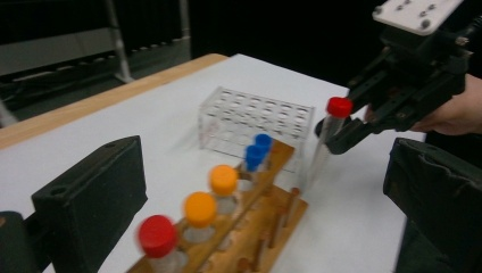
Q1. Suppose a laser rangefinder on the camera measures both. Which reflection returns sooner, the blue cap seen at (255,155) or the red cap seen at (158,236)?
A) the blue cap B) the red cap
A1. B

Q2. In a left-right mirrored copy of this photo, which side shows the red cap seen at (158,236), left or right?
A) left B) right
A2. B

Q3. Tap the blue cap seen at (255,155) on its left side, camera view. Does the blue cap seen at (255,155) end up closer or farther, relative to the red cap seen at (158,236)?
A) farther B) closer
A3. A

